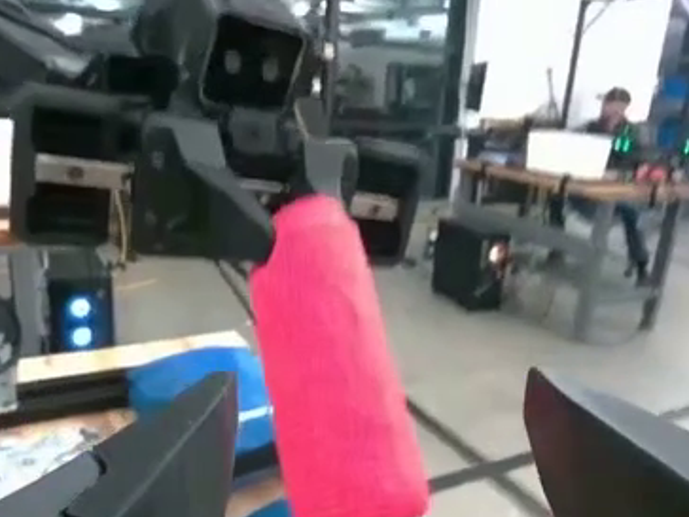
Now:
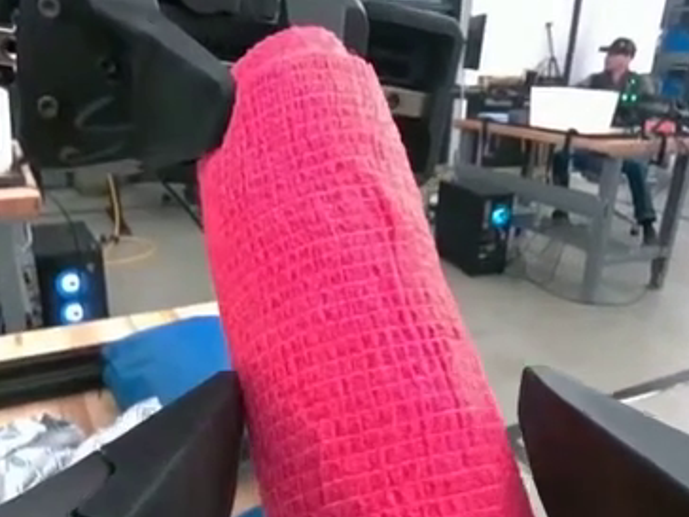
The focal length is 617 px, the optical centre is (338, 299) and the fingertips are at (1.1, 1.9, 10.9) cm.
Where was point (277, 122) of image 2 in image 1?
[299, 259]
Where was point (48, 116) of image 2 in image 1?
[150, 224]
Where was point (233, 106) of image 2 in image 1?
[274, 245]
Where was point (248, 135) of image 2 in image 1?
[282, 263]
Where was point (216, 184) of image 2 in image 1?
[262, 287]
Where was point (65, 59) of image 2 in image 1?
[164, 190]
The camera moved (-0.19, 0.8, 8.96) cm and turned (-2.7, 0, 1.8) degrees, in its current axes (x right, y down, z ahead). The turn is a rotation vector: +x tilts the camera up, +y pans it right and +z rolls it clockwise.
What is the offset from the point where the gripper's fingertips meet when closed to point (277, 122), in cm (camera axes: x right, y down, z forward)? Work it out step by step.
In image 1: (299, 259)
Lens distortion: small
With the camera's turn undone = (299, 259) rotated by (2.7, 0, -1.8) degrees = (297, 231)
Disparity in y = 231 - 122 = 109 px
Pixels from centre = 231 - 299 = -68 px
Depth = (focal length · move down - pixels from centre · move ahead) / disparity = (617 · 0.8 - (-68) · 8.96) / 109 = (493.6 - (-609.28)) / 109 = 1102.88 / 109 = 10.1 cm
Right of the camera = (x - centre x) · depth / focal length = (277 - 338) · 10.1 / 617 = -1.0 cm
Down from the camera = (y - centre y) · depth / focal length = (122 - 299) · 10.1 / 617 = -2.9 cm
From the fingertips = (right, down, depth) - fingertips = (-1.0, -2.9, 10.1) - (1.1, 1.9, 10.9) = (-2.1, -4.8, -0.8) cm
Between the fingers? no
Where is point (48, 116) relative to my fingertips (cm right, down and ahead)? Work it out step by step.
In image 1: (150, 224)
Lens distortion: small
With the camera's turn undone = (150, 224) rotated by (2.7, 0, -1.8) degrees = (146, 200)
Disparity in x = 146 - 48 = 98 px
Pixels from centre = 146 - 338 = -192 px
Depth = (focal length · move right - pixels from centre · move ahead) / disparity = (617 · (-0.19) - (-192) · 8.96) / 98 = (-117.23 - (-1720.32)) / 98 = 1603.09 / 98 = 16.4 cm
Right of the camera = (x - centre x) · depth / focal length = (48 - 338) · 16.4 / 617 = -7.7 cm
Down from the camera = (y - centre y) · depth / focal length = (116 - 299) · 16.4 / 617 = -4.9 cm
From the fingertips = (right, down, depth) - fingertips = (-7.7, -4.9, 16.4) - (1.1, 1.9, 10.9) = (-8.8, -6.8, 5.5) cm
Between the fingers? no
